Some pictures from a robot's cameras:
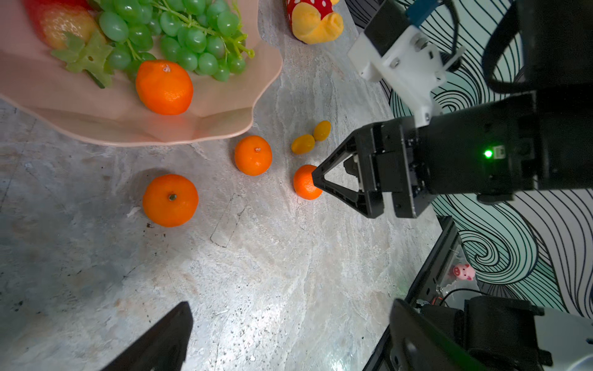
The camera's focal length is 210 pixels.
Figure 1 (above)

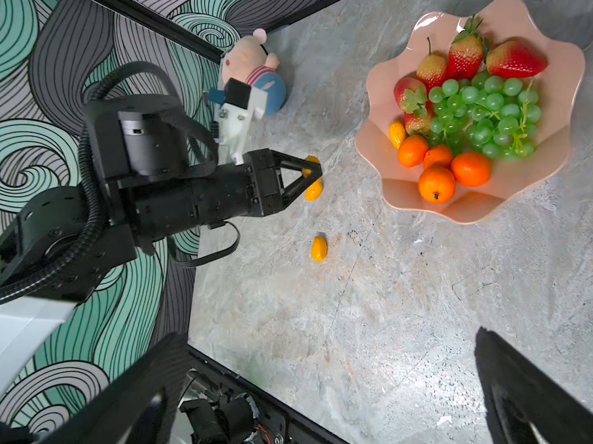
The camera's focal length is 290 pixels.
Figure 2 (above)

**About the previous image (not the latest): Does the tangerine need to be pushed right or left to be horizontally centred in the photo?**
Right

